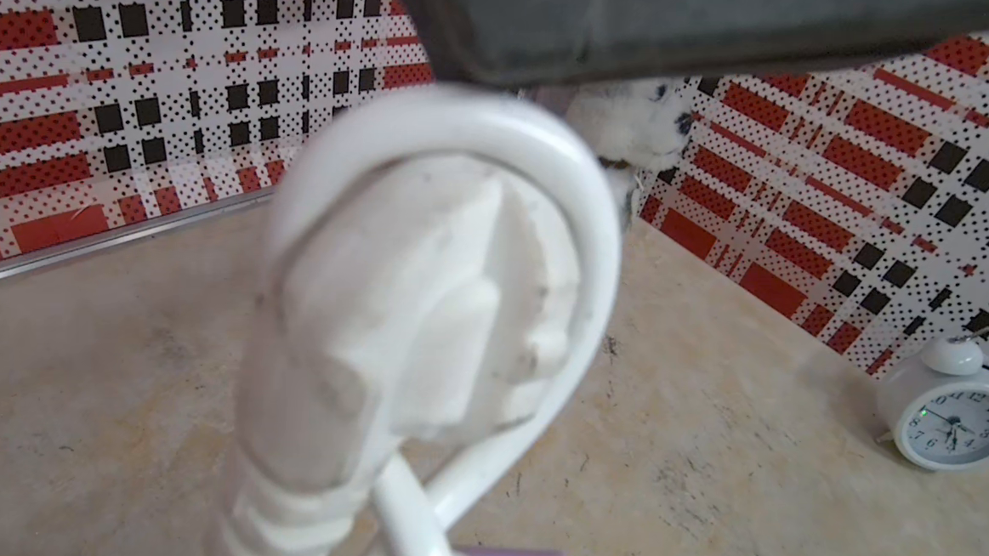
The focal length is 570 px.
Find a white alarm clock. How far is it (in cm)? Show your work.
Pixel: (957, 396)
Edge pixels: (954, 336), (980, 466)
Apparent size = √((980 − 954)² + (466 − 336)²) = 133 px
Real size ≈ 10.6 cm
Distance = focal length × real size / apparent size = 570 × 10.6 / 133 = 45.4 cm
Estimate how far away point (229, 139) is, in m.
0.55
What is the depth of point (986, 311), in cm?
52.7
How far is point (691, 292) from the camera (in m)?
0.58
